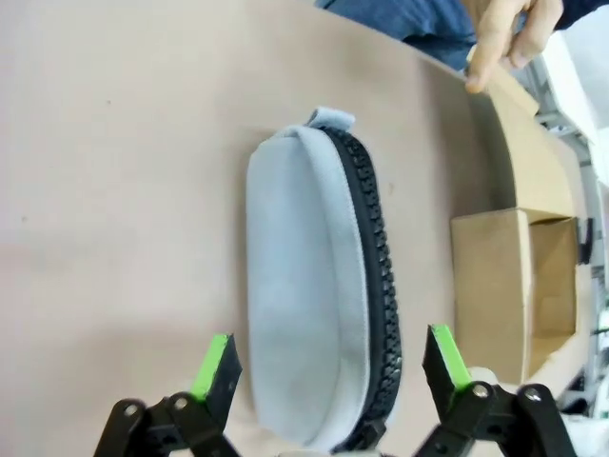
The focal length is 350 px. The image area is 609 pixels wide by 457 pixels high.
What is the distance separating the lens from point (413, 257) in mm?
330

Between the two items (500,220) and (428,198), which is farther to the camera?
(428,198)

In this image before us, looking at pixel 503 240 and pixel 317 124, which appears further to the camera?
pixel 503 240

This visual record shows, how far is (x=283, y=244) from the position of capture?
0.210 meters

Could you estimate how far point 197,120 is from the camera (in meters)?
0.234

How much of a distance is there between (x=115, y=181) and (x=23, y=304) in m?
0.102

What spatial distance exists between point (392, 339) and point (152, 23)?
284 mm

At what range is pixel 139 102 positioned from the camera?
0.212m

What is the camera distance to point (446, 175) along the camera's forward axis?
0.375m

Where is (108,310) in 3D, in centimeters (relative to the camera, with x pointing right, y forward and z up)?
(-12.5, 19.1, -4.9)

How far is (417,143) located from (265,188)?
211 mm

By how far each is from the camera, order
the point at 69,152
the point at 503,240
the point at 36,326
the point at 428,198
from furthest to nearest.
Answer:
the point at 428,198 > the point at 503,240 > the point at 69,152 > the point at 36,326

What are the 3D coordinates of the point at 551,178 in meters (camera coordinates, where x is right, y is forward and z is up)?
(0.326, 0.371, 0.073)

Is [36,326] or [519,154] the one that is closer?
[36,326]

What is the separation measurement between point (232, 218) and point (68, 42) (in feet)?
0.621

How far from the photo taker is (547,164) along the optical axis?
14.74 inches

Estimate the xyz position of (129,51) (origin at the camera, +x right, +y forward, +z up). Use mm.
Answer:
(-130, 209, 135)

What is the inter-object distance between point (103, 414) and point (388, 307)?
0.197m

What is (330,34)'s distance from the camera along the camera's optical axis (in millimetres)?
310

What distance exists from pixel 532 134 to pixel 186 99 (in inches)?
15.83

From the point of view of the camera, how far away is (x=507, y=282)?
30.2 centimetres

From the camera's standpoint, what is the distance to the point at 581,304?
0.636 m

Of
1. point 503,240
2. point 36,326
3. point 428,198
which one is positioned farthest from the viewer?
point 428,198
